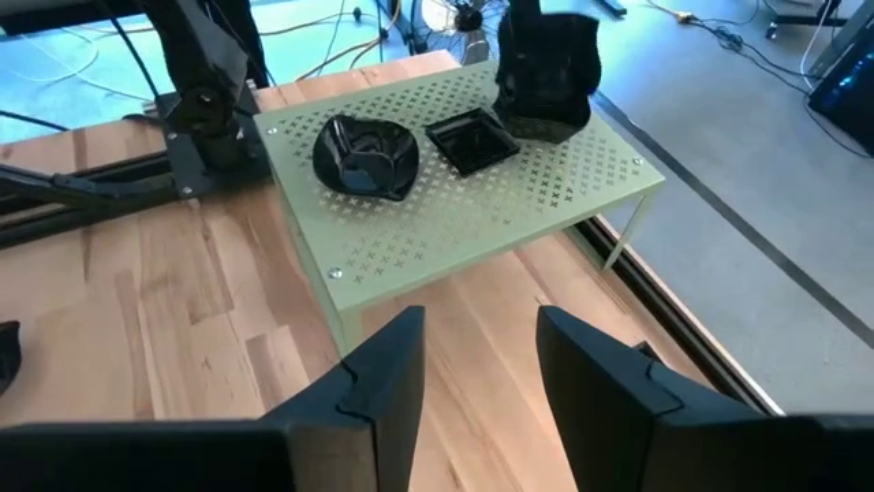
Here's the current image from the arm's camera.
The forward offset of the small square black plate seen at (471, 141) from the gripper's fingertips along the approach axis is 0.31 meters.
